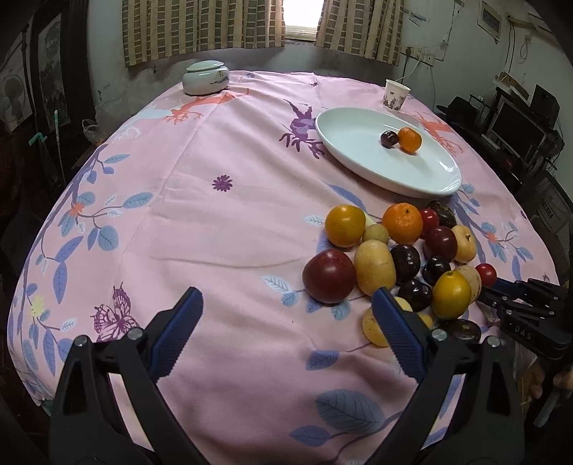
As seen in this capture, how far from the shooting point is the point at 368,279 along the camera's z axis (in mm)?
153

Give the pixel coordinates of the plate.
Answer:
[358,157]

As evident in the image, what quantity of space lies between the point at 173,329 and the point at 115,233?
18.1 cm

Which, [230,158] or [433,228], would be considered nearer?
[433,228]

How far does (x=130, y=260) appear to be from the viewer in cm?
17.1

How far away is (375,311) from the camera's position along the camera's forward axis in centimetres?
10.4

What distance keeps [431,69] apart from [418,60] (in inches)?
4.64

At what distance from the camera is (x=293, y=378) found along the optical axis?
0.392 ft

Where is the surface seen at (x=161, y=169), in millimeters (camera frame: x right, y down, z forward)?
(-173, -80, 262)

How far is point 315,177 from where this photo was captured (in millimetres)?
255

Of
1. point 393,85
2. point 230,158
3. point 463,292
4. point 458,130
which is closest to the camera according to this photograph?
point 463,292

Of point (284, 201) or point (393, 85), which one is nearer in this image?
point (284, 201)

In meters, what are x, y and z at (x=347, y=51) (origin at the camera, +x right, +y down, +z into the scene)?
(0.304, -0.868, 0.801)

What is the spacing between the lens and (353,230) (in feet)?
0.60

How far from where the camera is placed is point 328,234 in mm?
194

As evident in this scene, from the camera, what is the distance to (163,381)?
4.25 inches

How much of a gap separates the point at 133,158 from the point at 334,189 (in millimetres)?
307

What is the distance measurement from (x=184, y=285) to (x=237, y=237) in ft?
0.22
